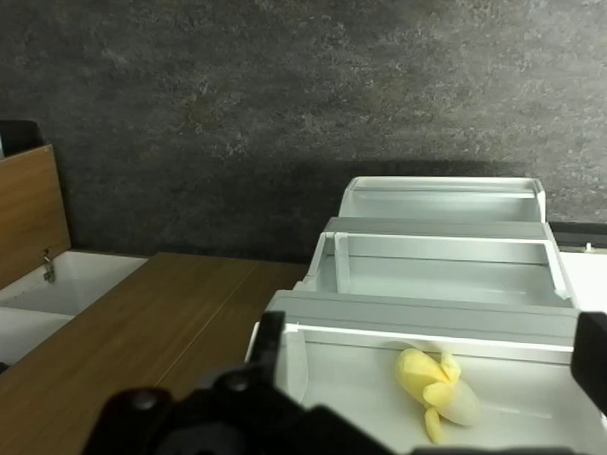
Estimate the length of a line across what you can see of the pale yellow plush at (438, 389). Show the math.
True size: about 10.8 cm
Edge pixels: (416, 349), (456, 422)
Size in pixels = sqrt((456 - 416)^2 + (422 - 349)^2) = 83 px
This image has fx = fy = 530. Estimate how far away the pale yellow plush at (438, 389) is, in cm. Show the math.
Depth = focal length * true size / size in pixels = 530 * 10.8 / 83 = 69.0 cm
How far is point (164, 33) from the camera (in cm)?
156.9
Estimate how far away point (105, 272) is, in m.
1.860
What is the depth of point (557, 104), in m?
1.386
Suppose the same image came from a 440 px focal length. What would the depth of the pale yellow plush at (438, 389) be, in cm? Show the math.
Depth = focal length * true size / size in pixels = 440 * 10.8 / 83 = 57.3 cm
